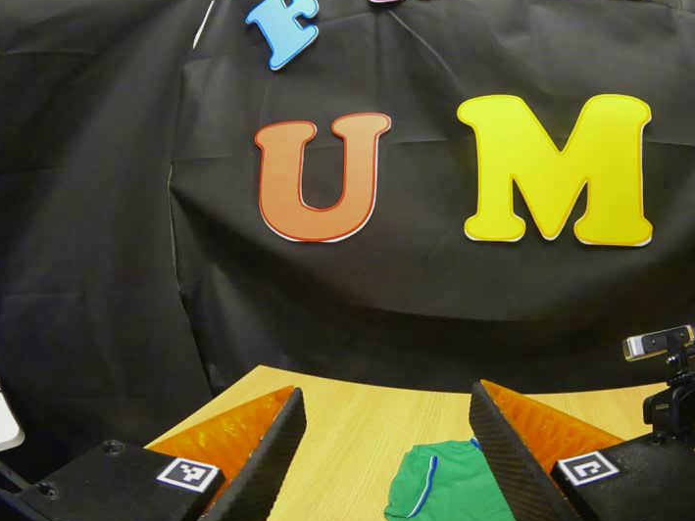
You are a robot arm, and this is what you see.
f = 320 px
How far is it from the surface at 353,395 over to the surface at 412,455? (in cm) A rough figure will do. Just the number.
19
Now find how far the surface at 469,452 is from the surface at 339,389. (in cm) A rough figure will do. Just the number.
28
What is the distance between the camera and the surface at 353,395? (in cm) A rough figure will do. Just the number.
54
